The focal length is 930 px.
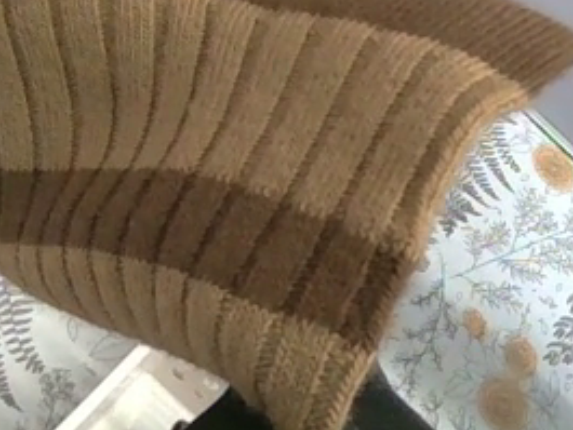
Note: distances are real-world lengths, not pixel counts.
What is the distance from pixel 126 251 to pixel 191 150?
0.044 feet

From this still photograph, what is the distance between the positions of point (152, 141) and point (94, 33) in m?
0.02

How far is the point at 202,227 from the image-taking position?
9.9cm

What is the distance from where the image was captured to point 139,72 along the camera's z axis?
111 mm

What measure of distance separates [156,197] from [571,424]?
56.4cm

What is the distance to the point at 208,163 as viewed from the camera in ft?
0.34

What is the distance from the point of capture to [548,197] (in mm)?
702

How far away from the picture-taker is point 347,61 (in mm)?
99

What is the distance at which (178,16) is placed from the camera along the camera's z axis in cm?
11.3

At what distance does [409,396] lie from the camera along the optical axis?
1.851ft

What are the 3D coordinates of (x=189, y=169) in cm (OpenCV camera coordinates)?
(-1.1, -0.5, 10.4)

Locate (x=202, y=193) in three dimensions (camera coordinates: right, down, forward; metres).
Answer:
(-0.009, -0.002, 0.101)

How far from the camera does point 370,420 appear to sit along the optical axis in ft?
0.31

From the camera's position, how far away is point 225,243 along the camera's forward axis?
0.320 feet

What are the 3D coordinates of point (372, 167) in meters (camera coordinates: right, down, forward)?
(0.009, -0.005, 0.093)
